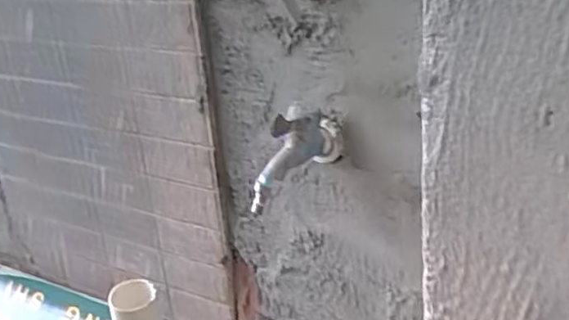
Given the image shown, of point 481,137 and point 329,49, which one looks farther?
point 329,49

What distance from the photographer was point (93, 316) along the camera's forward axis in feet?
2.531

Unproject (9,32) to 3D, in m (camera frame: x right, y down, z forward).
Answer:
(-0.308, -0.143, 0.720)

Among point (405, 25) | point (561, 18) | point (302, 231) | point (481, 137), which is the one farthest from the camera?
point (302, 231)

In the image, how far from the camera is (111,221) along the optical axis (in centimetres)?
78.7

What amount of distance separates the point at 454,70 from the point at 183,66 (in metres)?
0.380

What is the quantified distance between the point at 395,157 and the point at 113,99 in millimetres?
312

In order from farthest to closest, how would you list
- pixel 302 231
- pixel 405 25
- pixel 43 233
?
1. pixel 43 233
2. pixel 302 231
3. pixel 405 25

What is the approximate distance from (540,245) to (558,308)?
35 mm

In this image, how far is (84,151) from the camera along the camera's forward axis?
750 mm

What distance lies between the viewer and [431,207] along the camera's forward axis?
0.320 m

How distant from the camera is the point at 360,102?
1.825 ft

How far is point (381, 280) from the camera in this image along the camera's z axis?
24.27 inches

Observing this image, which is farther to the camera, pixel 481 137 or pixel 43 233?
pixel 43 233

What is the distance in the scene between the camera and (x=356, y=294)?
640 millimetres

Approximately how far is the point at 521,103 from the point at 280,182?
10.68 inches

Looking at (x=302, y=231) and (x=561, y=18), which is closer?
(x=561, y=18)

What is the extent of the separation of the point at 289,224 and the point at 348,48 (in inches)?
8.32

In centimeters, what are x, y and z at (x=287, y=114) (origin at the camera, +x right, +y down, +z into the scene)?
(0.2, -3.6, 51.7)

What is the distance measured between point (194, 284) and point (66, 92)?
264 millimetres

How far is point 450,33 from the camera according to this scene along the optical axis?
27.8cm

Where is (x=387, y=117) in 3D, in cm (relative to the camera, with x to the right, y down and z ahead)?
(8.9, -3.7, 55.1)

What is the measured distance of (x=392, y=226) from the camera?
0.590 metres
